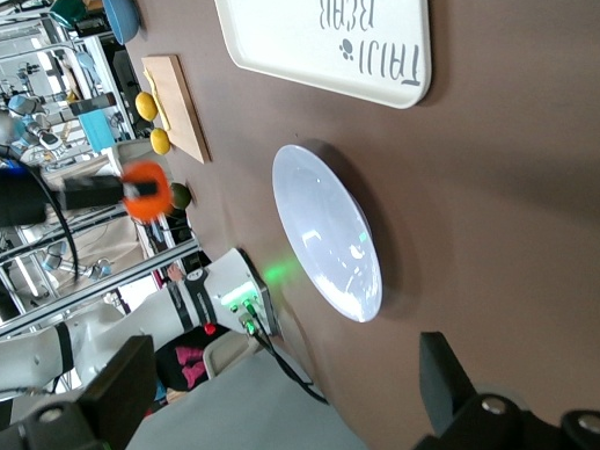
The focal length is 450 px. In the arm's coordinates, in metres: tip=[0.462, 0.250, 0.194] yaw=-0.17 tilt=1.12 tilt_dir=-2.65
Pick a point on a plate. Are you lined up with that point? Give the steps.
Plate: pixel (323, 223)
Going straight down, the gripper lands at: (598, 162)
Offset right in the image ~ -0.250 m
Offset up in the image ~ -0.259 m
Image right, in the arm's axes = (cos(yaw), sin(yaw)) = (cos(-0.17), sin(-0.17)) = (0.986, -0.169)
Image up, in the arm's axes = (-sin(yaw), cos(yaw)) = (0.169, 0.986)
Move = offset right * image right + offset up * image up = -0.250 * (0.986, -0.169) + (-0.259) * (0.169, 0.986) = (-0.290, -0.213) m
Goal = tip + move = (0.462, 0.250) + (-0.290, -0.213) = (0.172, 0.037) m
Distance to move = sqrt((-0.290)**2 + (-0.213)**2) = 0.360 m
Lined up (within 0.02 m)? 0.360 >= 0.02, so no
